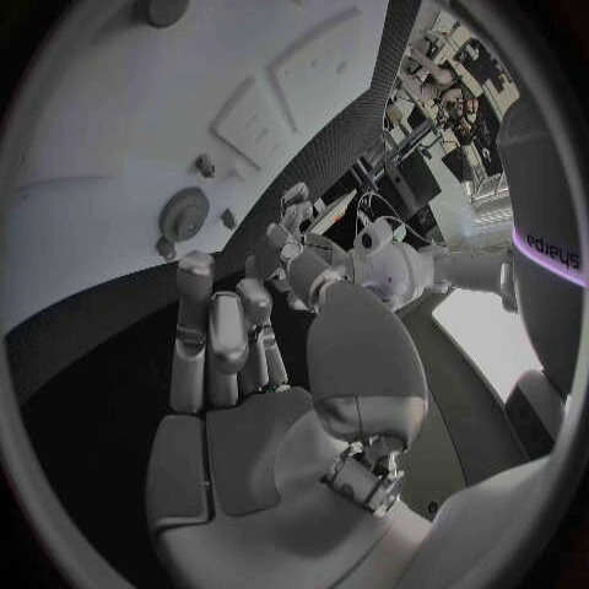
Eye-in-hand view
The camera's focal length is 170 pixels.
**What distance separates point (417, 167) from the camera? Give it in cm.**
82 centimeters

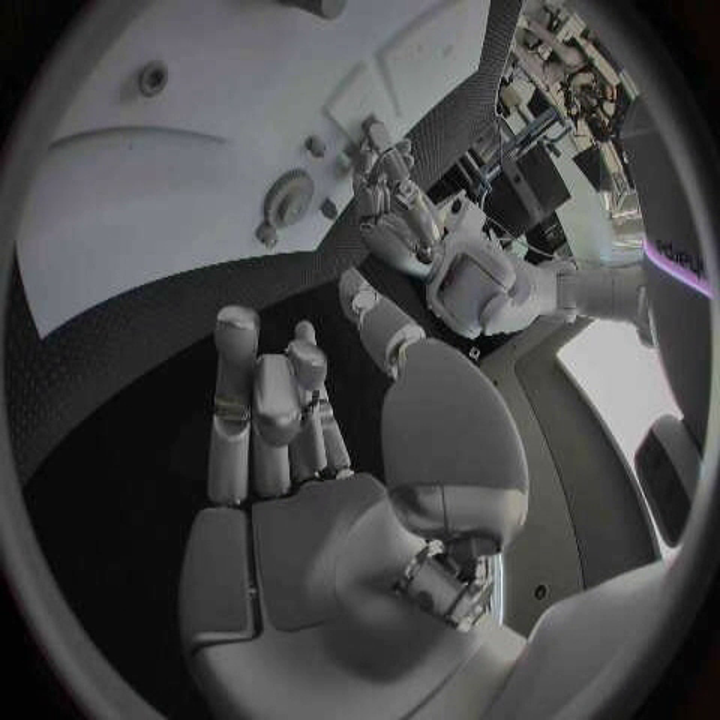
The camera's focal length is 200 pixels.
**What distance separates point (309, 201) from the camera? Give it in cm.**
20 centimeters

